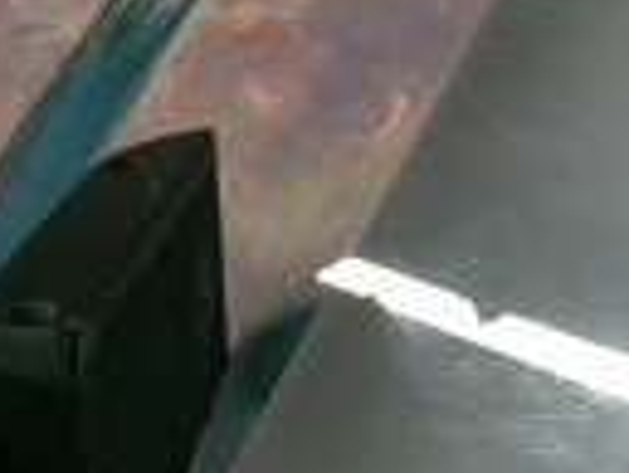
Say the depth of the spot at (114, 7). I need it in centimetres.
~14.7 centimetres
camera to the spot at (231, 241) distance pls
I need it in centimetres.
~10.0 centimetres
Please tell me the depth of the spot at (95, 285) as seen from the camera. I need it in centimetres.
~7.0 centimetres
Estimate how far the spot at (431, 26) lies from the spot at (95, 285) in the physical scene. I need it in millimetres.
~47 millimetres
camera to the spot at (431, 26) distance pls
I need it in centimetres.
~10.2 centimetres
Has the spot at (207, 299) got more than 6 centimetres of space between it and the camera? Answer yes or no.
yes
